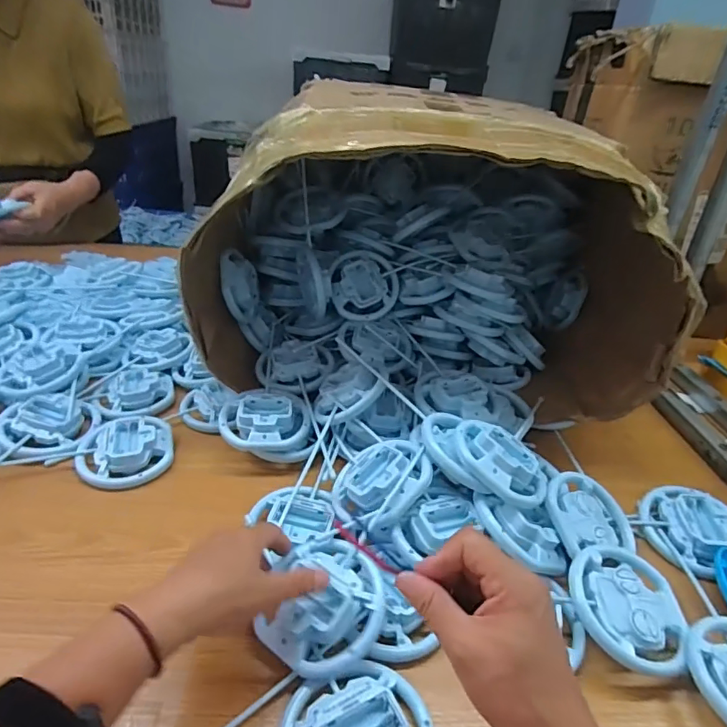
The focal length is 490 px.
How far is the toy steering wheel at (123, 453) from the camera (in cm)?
56.3
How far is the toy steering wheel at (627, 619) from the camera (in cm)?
42.0
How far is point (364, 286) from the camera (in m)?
0.699
